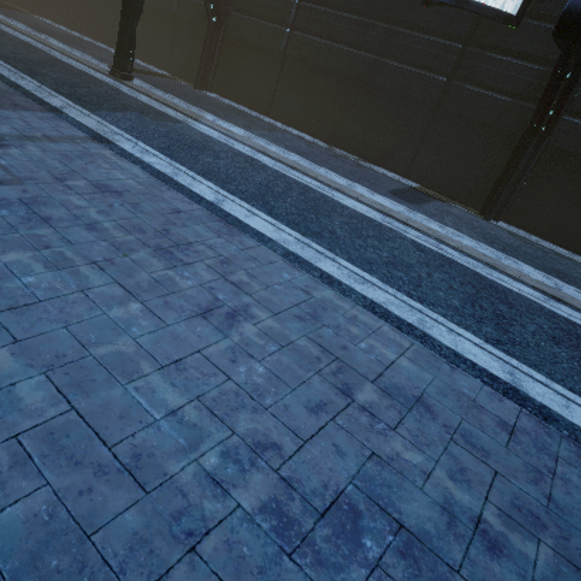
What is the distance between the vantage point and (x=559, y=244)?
44.4 feet

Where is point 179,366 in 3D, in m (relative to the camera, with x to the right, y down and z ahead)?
(-0.97, 0.65, 3.87)

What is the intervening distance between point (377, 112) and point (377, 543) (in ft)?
47.0

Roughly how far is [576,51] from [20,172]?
36.0 ft

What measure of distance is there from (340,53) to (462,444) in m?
14.2

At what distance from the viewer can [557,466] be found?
457 centimetres

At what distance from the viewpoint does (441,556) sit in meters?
3.25

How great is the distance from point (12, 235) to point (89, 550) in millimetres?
3554

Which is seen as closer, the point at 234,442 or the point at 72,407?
the point at 72,407

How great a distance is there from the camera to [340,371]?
4.63 m

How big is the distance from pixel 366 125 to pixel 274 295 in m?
11.7

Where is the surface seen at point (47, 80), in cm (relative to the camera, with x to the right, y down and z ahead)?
(-649, -562, 1122)

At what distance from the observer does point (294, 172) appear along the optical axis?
11.1m

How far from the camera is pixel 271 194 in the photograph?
8.90m

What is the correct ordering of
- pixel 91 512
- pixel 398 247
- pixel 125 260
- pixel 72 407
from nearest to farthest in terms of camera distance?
pixel 91 512, pixel 72 407, pixel 125 260, pixel 398 247

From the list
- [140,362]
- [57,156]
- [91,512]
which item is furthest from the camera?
[57,156]

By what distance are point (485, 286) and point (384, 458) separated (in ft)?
17.7

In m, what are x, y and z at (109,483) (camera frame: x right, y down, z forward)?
(-1.13, 1.19, 2.77)

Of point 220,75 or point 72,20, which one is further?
point 72,20

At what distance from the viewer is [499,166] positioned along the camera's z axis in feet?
44.8

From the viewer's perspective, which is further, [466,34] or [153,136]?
[466,34]

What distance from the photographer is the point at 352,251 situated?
7.66 m

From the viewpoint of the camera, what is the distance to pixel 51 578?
2.24 metres
